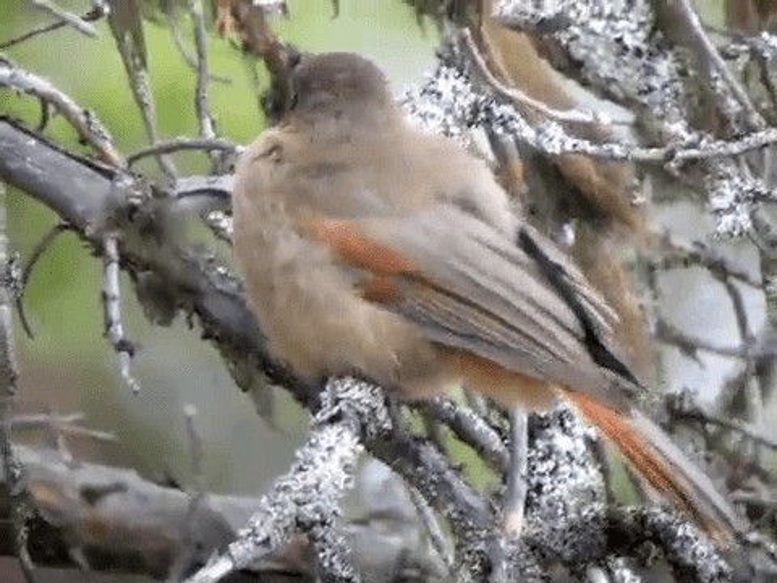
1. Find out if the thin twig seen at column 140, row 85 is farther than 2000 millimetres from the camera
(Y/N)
N
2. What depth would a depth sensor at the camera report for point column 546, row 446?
about 916 millimetres
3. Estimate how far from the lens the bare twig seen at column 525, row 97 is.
about 931 millimetres
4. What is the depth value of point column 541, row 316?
about 894 millimetres
